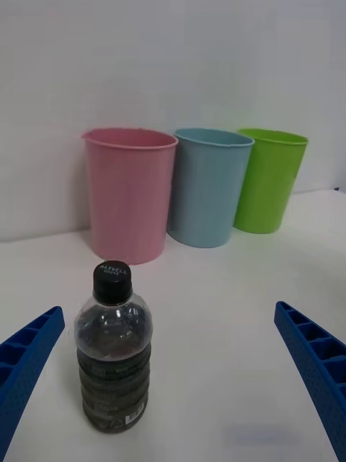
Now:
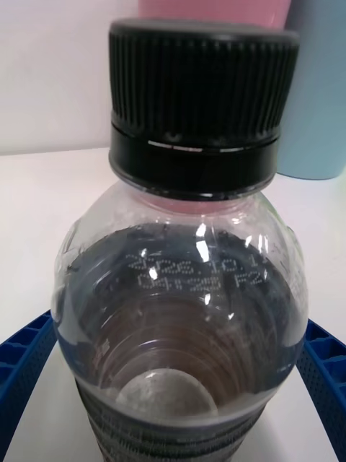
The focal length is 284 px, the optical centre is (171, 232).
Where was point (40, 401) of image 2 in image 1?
[49, 398]
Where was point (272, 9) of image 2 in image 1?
[163, 167]
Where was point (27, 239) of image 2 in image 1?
[21, 310]
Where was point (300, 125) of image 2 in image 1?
[194, 216]
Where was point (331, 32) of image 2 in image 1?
[201, 169]
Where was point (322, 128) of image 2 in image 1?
[207, 217]
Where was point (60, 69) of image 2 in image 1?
[32, 187]
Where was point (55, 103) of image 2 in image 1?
[27, 208]
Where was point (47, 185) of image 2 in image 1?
[25, 269]
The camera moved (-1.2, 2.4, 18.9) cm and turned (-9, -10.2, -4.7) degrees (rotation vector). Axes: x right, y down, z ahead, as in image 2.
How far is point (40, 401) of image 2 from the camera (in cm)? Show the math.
Same point in image 1: (49, 398)
Lens distortion: small
With the camera's turn undone = (49, 398) rotated by (9, 10.2, 4.7) degrees = (102, 328)
Shift in y = 328 - 401 = -73 px
Pixels from centre = 328 - 232 = 96 px
Depth = (focal length * move down - pixels from centre * move ahead) / shift = (284 * 2.4 - 96 * 18.9) / (-73) = (681.6 - 1814.4) / (-73) = -1132.8 / (-73) = 15.5 cm
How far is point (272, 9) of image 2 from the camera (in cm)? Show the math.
Same point in image 1: (163, 167)
Lens distortion: small
With the camera's turn undone = (163, 167) rotated by (9, 10.2, 4.7) degrees = (222, 118)
Shift in y = 118 - 9 = 109 px
Pixels from centre = 118 - 232 = -114 px
Depth = (focal length * move down - pixels from centre * move ahead) / shift = (284 * 2.4 - (-114) * 18.9) / 109 = (681.6 - (-2154.6)) / 109 = 2836.2 / 109 = 26.0 cm
